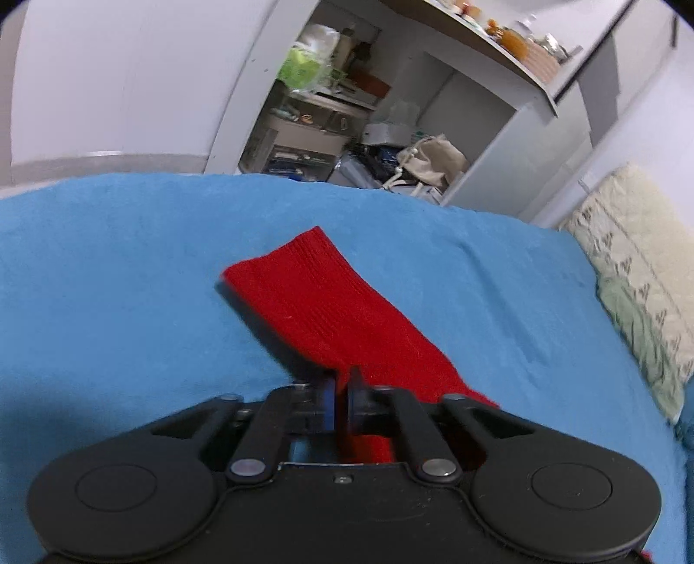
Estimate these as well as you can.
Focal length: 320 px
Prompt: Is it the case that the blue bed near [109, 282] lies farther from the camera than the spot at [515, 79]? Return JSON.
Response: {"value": false}

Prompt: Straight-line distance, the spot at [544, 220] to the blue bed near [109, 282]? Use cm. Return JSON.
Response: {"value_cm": 170.3}

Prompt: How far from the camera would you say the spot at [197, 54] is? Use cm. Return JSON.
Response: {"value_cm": 50.0}

